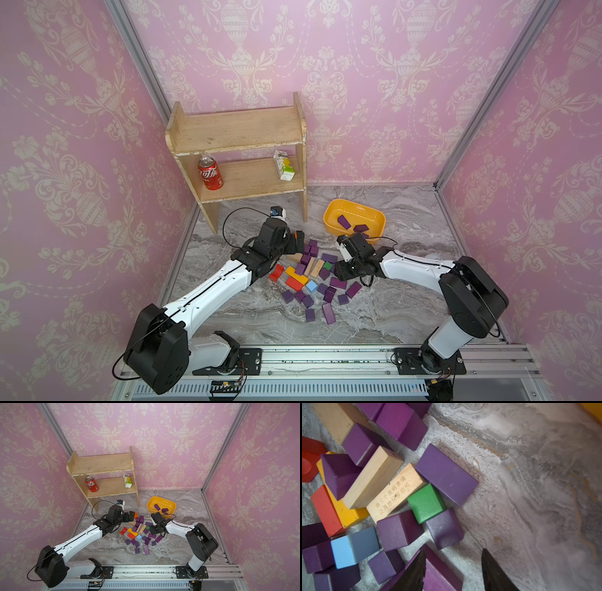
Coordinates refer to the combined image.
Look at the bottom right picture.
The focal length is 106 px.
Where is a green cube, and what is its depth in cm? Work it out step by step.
Location: (426, 503)
Edge pixels: (419, 490), (433, 516)
Size in the image = sqrt((433 - 419)**2 + (516 - 490)**2) = 30 px
Actual size ~ 2.9 cm
Distance = focal length * actual size / size in the image = 106 * 2.9 / 30 = 10.2 cm
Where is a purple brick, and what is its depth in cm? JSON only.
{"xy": [440, 575], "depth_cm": 10.7}
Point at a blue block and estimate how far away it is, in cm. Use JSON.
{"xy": [354, 546], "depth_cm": 11.4}
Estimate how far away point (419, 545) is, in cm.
12.7
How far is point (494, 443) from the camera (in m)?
0.10
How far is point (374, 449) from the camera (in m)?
0.11
